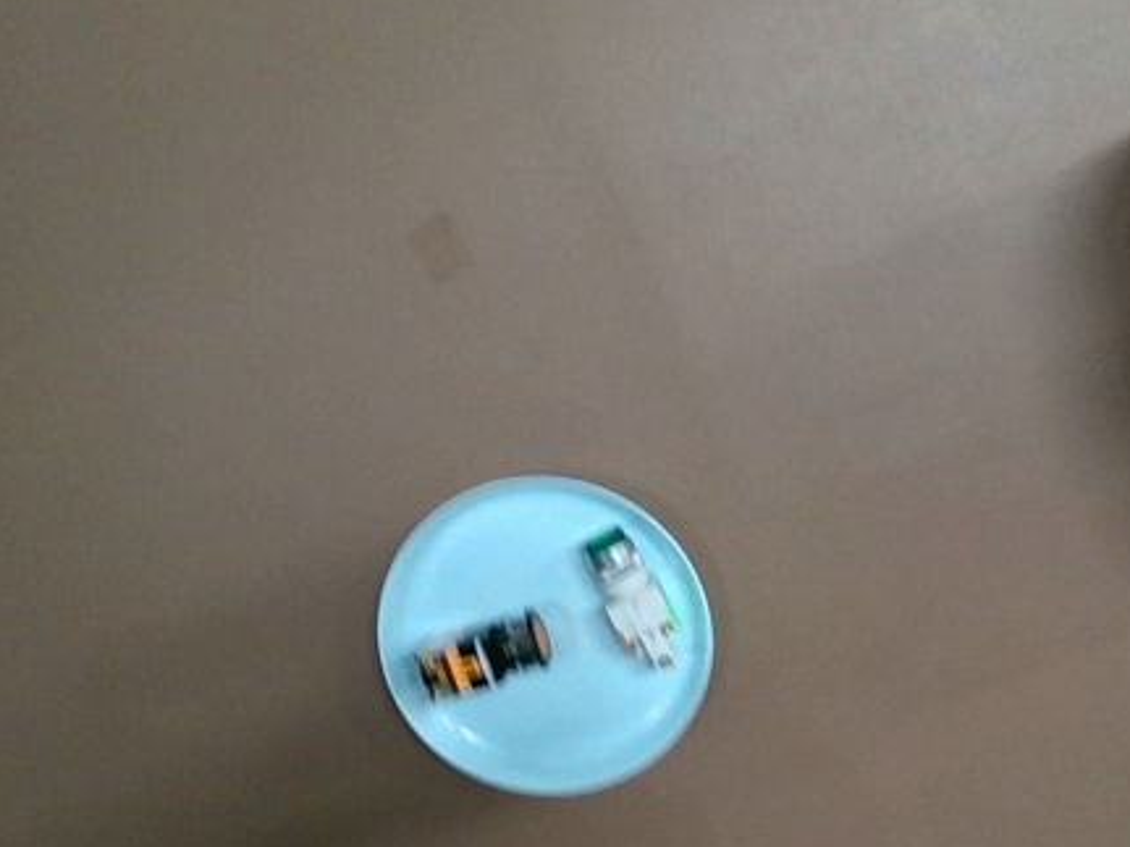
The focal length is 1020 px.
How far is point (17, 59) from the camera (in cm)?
49.3
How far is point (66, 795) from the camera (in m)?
0.597
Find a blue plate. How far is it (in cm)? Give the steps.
Location: (583, 722)
Edges: (378, 635), (711, 635)
Apparent size = 711 - 378 = 333 px
True size: about 18.7 cm
Depth = focal length * true size / apparent size = 1020 * 18.7 / 333 = 57.3 cm
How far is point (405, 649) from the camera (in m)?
0.575
